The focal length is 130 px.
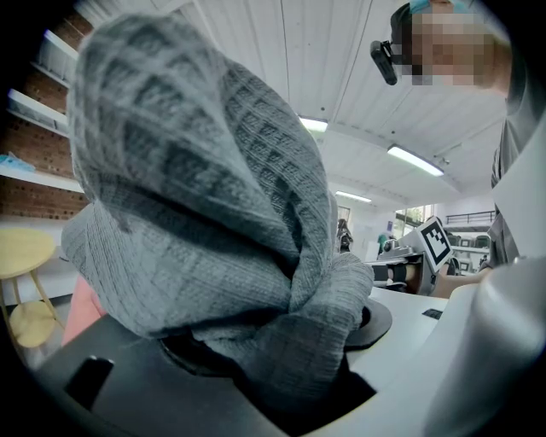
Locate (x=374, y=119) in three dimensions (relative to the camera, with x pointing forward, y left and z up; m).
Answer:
(1.319, -1.432, 1.446)

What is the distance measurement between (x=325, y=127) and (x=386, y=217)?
238.57 inches

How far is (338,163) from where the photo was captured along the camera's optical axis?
2.891m

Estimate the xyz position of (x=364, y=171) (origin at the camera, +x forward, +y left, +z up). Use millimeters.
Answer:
(2818, -2280, 1187)

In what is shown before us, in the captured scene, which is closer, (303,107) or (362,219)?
(303,107)

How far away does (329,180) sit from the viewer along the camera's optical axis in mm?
3605

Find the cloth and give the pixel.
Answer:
(214, 214)

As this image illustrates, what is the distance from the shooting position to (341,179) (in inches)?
140.82

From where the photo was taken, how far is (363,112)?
1289 mm

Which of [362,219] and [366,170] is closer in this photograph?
[366,170]

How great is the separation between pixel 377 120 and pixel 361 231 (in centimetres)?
490.8

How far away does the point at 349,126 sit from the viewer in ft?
5.467

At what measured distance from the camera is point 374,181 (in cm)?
309.0

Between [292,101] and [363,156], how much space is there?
1791 millimetres

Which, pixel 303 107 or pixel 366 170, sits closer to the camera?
pixel 303 107

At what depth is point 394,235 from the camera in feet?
16.804

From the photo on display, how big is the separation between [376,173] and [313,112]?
2253 millimetres

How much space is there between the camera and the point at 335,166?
3097 mm
